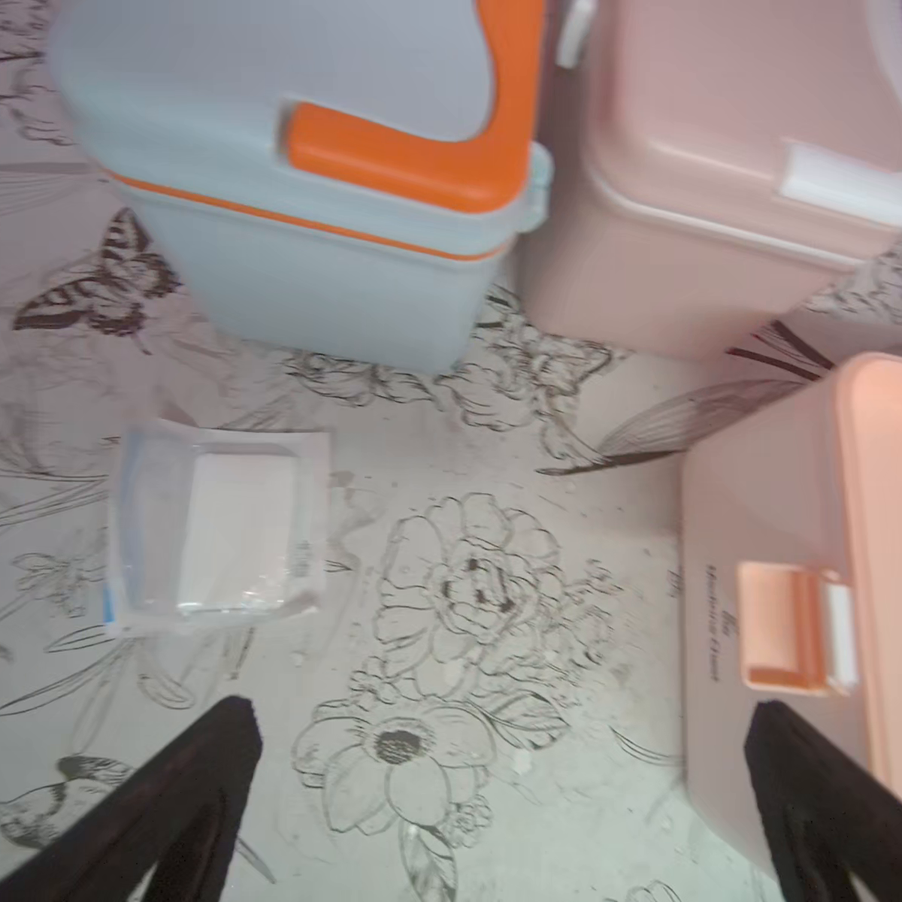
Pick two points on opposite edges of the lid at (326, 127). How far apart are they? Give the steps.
Real size ≈ 14.0 cm
Edges: (74, 127), (532, 127)
Size in pixels = 532 - 74 = 458 px
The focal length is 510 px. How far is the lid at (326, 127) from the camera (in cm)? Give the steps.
Depth = focal length · real size / size in pixels = 510 · 14.0 / 458 = 15.6 cm
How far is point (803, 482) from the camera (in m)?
0.223
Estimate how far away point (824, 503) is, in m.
0.210
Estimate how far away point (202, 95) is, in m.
0.149
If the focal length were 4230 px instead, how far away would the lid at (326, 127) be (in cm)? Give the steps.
Depth = focal length · real size / size in pixels = 4230 · 14.0 / 458 = 129.3 cm
